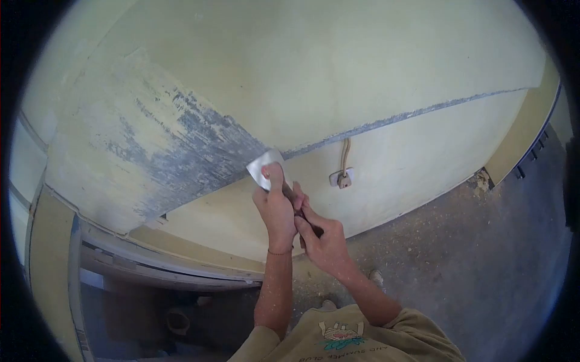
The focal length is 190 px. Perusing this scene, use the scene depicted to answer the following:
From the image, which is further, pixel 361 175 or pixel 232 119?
pixel 361 175

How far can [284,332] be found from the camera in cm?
31.0

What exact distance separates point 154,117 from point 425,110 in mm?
463

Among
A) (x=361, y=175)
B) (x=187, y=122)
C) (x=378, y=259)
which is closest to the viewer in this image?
(x=187, y=122)

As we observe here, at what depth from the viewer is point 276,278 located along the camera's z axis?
29.1cm

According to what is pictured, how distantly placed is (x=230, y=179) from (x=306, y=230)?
164 millimetres

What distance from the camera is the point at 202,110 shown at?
20.0cm

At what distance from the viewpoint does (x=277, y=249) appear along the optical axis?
28.1cm

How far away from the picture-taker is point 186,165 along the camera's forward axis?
0.270 m

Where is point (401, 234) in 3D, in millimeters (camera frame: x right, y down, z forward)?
(865, 412, 1286)

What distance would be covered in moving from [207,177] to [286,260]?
20.3 centimetres

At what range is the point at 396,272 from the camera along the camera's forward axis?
1.172 m

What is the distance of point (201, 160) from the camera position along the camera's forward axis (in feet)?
0.887

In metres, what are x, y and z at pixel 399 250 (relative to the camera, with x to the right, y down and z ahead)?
(0.828, 0.523, 1.233)

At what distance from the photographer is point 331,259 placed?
27.1cm

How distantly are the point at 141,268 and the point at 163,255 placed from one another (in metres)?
0.133

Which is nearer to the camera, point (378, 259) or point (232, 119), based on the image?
point (232, 119)

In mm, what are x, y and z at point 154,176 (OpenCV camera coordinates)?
(-251, -13, 263)

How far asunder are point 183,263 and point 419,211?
1.701 meters

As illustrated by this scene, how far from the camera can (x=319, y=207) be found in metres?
0.744

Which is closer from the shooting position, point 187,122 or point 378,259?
point 187,122

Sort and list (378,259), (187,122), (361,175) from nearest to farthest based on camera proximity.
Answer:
1. (187,122)
2. (361,175)
3. (378,259)

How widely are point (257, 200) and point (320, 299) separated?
136.4cm
